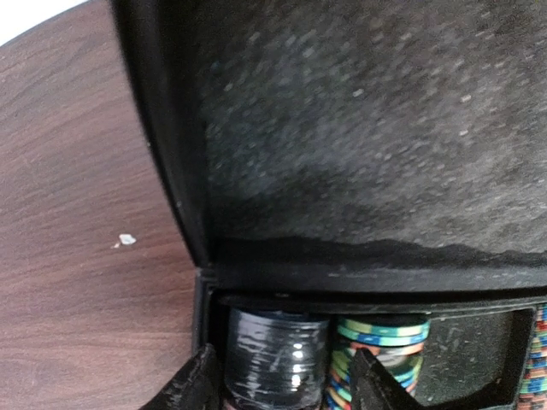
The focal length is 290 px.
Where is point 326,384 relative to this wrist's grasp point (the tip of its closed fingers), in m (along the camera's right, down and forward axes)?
(0.018, 0.017, 0.009)

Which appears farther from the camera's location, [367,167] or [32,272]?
[32,272]

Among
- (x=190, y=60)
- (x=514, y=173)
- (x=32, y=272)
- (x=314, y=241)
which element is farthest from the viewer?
(x=32, y=272)

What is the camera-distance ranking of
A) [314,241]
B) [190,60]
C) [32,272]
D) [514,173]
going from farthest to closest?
1. [32,272]
2. [314,241]
3. [514,173]
4. [190,60]

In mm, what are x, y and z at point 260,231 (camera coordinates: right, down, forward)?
(-6, 5, 87)

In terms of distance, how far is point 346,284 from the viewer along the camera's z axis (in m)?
0.10

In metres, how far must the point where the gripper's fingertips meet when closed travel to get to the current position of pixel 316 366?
0.01

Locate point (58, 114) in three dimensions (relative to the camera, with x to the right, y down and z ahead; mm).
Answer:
(-129, -57, 126)

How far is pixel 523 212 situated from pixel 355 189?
0.236 ft

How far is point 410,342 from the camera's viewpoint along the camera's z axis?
94 mm

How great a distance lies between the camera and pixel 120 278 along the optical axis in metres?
0.12

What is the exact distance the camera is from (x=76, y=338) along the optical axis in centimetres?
11.7

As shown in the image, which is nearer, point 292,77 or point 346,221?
point 292,77

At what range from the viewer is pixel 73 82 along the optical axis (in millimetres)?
128

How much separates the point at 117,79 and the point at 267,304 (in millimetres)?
143

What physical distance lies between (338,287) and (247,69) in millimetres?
77

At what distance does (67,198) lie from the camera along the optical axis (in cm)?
12.3

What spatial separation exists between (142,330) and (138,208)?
0.06 metres

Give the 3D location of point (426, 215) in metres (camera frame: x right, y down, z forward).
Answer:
(0.045, 0.001, 0.081)

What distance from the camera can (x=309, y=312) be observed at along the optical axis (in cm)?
9.5

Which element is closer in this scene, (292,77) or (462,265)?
(292,77)

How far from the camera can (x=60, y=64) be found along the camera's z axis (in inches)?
5.04

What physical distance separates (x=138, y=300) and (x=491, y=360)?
0.705ft

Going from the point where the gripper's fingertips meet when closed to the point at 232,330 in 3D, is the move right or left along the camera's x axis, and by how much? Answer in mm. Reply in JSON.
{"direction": "left", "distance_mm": 18}

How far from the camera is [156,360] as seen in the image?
12.1 cm

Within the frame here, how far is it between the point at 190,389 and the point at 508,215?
4.63 inches

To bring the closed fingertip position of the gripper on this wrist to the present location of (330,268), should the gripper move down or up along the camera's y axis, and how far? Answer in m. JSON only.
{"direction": "up", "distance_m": 0.035}
